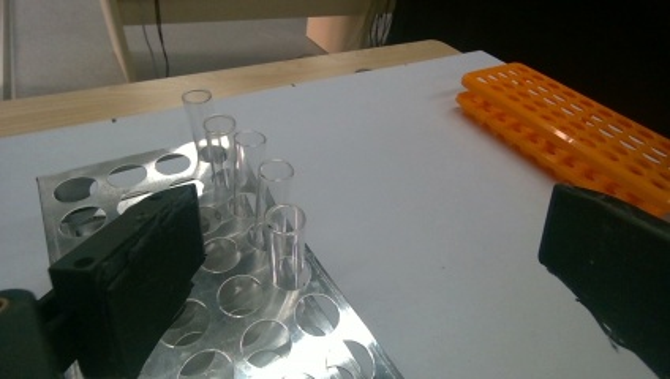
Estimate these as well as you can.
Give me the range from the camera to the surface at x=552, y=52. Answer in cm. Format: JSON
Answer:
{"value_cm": 107.6}
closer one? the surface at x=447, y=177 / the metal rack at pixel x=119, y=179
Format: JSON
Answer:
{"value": "metal rack at pixel x=119, y=179"}
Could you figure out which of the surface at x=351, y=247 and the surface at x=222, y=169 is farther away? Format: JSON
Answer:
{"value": "surface at x=351, y=247"}
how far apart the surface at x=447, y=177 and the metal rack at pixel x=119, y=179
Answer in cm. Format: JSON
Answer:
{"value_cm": 28.0}
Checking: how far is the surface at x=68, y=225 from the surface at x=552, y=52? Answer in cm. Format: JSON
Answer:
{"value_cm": 130.6}
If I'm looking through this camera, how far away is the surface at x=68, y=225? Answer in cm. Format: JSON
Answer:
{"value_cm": 15.5}
